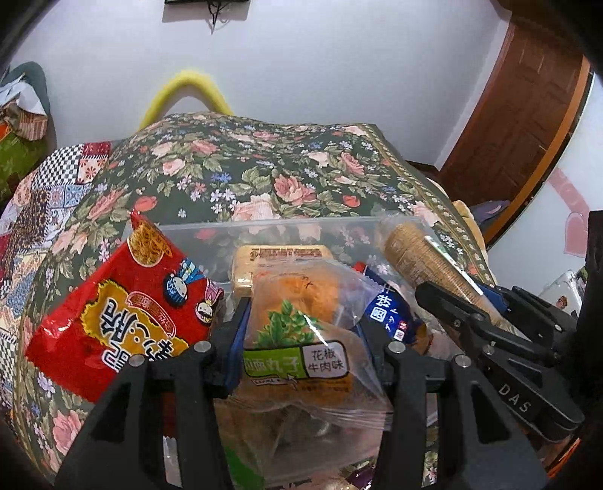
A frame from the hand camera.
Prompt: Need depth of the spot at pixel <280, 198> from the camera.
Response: The spot at pixel <280, 198> sits about 27.0 centimeters away.

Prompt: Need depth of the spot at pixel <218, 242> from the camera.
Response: The spot at pixel <218, 242> sits about 15.7 centimeters away.

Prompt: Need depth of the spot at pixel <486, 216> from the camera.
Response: The spot at pixel <486, 216> sits about 121.0 centimeters away.

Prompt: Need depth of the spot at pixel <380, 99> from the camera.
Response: The spot at pixel <380, 99> sits about 125.9 centimeters away.

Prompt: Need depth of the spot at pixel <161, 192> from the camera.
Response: The spot at pixel <161, 192> sits about 23.1 centimeters away.

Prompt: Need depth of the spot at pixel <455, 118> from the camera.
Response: The spot at pixel <455, 118> sits about 149.4 centimeters away.

